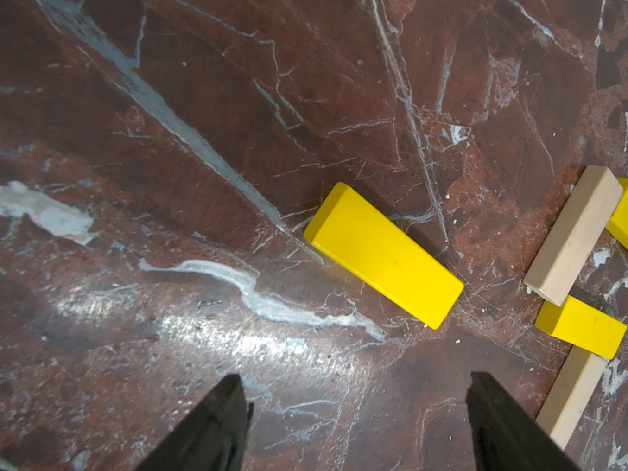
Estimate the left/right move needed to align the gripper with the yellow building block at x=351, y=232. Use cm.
left 0.3
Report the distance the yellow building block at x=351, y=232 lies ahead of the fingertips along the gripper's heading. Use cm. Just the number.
6.1
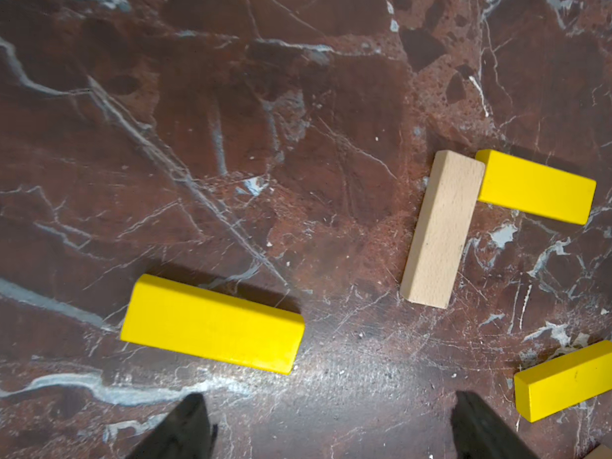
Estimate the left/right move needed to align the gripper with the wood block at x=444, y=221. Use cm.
right 6.9
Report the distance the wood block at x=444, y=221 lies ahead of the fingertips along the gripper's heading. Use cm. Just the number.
12.1
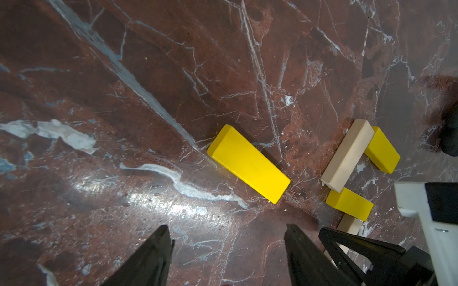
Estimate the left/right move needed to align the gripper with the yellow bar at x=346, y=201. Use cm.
right 16.1
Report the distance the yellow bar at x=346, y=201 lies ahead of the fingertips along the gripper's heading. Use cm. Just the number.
9.9
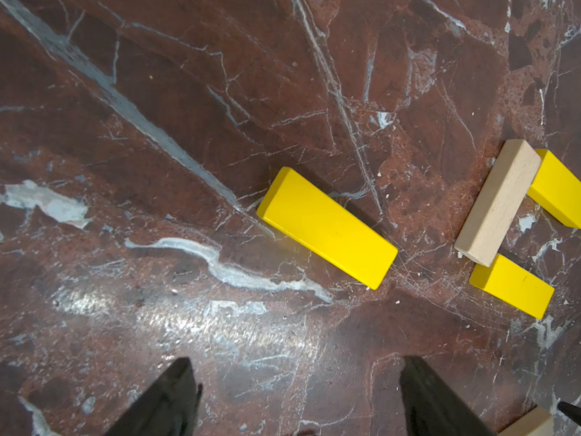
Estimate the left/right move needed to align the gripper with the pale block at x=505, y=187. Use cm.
right 15.4
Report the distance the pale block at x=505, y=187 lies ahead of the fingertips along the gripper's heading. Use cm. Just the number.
13.5
